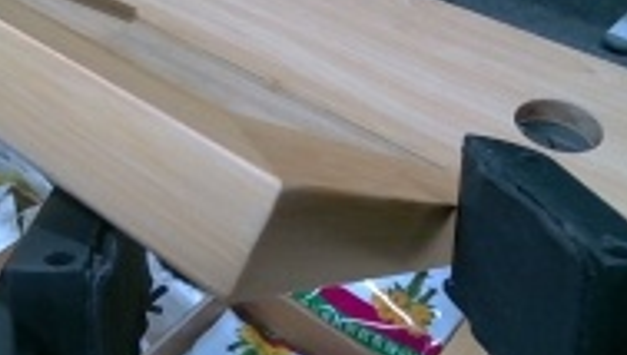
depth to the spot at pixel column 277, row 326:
10 inches.
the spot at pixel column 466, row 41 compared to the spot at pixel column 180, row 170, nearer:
The spot at pixel column 180, row 170.
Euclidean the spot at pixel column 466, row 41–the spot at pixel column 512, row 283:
17 inches.
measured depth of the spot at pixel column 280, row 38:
19 inches.
